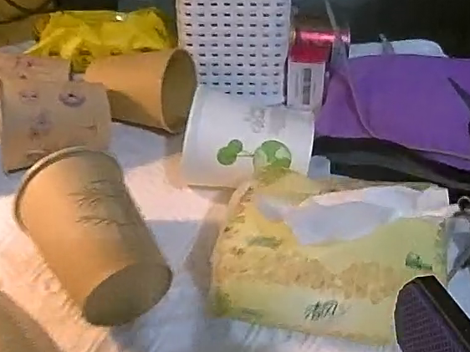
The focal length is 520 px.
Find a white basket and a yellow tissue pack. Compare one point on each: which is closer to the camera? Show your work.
White basket: pixel (233, 29), depth ≈ 42.6 cm
Yellow tissue pack: pixel (340, 286), depth ≈ 23.4 cm
Compare the depths: 23.4 < 42.6
Answer: yellow tissue pack
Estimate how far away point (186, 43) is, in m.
0.44
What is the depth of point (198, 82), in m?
0.46
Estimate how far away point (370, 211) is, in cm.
24.2
